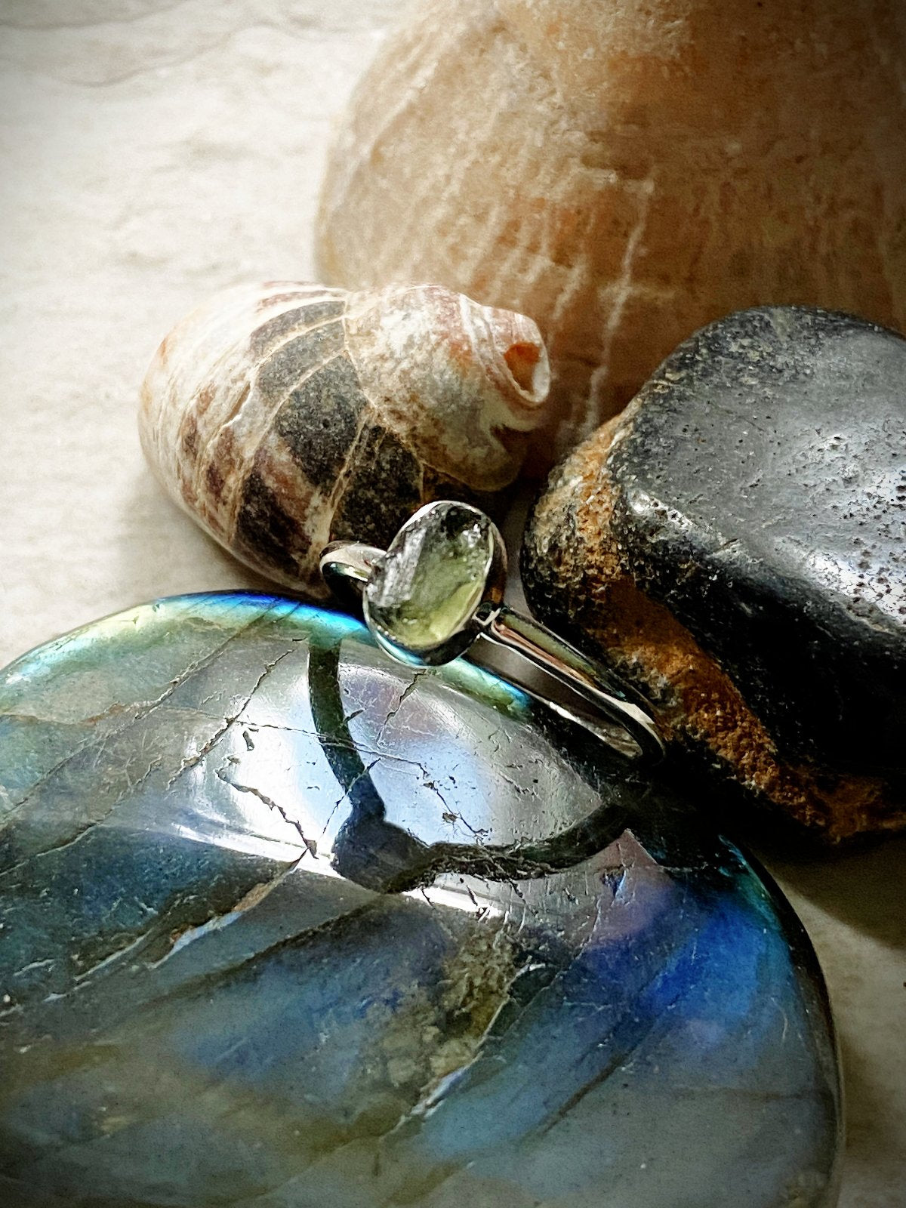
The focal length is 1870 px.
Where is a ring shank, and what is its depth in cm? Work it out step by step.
Pixel: (533, 664)
Edge pixels: (328, 546), (664, 747)
Size in the image = sqrt((664 - 328)**2 + (747 - 546)**2) = 392 px
True size ~ 2.1 cm
Depth = focal length * true size / size in the image = 1870 * 2.1 / 392 = 10.0 cm
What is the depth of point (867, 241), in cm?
11.3
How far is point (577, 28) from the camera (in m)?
0.108
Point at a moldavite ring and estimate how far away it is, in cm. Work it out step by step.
Pixel: (477, 621)
Edge pixels: (335, 541), (661, 747)
Size in the image = sqrt((661 - 335)**2 + (747 - 541)**2) = 386 px
True size ~ 2.0 cm
Depth = focal length * true size / size in the image = 1870 * 2.0 / 386 = 9.7 cm
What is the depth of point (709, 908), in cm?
9.3
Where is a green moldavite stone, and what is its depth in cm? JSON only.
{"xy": [432, 577], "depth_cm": 9.5}
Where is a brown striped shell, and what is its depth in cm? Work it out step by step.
Pixel: (335, 412)
Edge pixels: (146, 448), (545, 376)
Size in the image = sqrt((545 - 146)**2 + (448 - 376)**2) = 405 px
True size ~ 2.4 cm
Depth = focal length * true size / size in the image = 1870 * 2.4 / 405 = 11.1 cm
